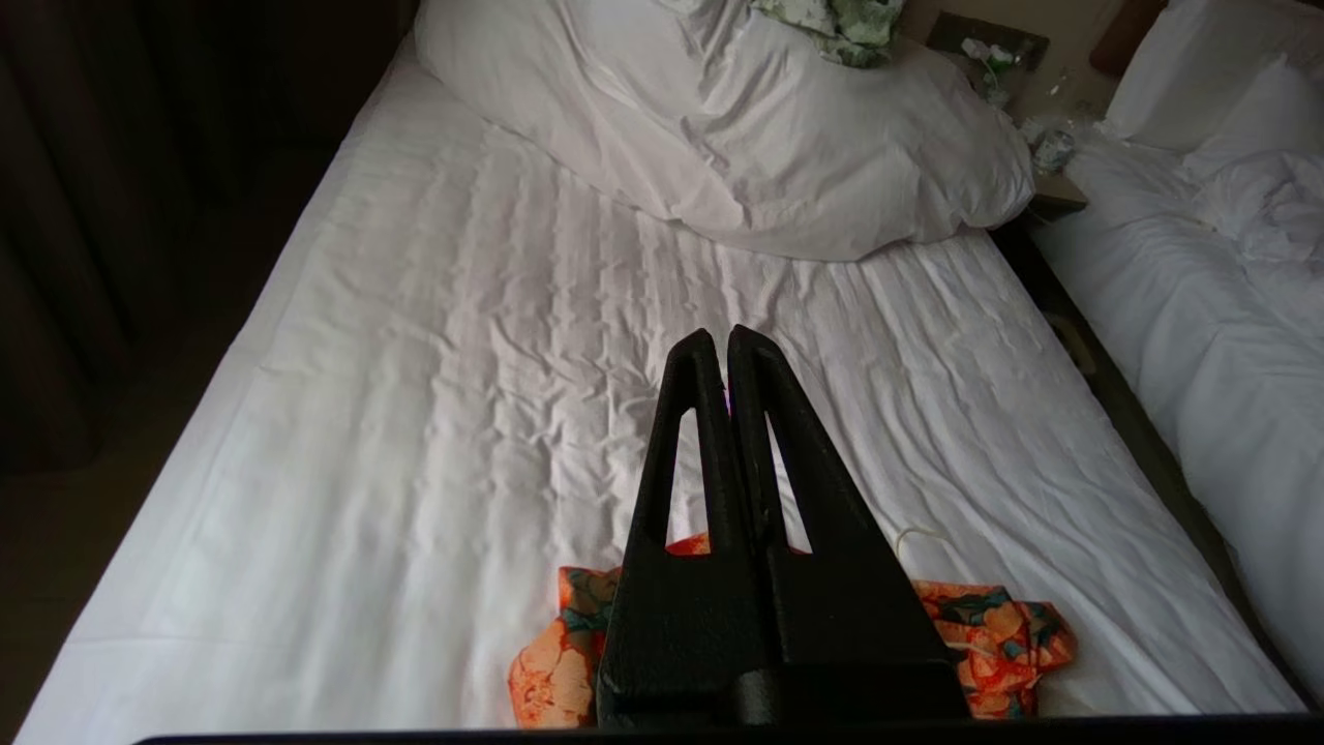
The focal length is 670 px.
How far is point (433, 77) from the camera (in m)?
1.17
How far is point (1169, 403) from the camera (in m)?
1.42
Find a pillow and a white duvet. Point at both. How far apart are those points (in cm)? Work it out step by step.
Pillow: at (815, 158), depth: about 99.5 cm
White duvet: at (407, 458), depth: about 66.2 cm
Difference in the image plane: about 63.3 cm
Depth difference = 99.5 - 66.2 = 33.3 cm
Straight-line distance = sqrt(difference in the image plane^2 + depth difference^2) = sqrt(63.3^2 + 33.3^2) = 71.5 cm
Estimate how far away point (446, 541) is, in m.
0.61
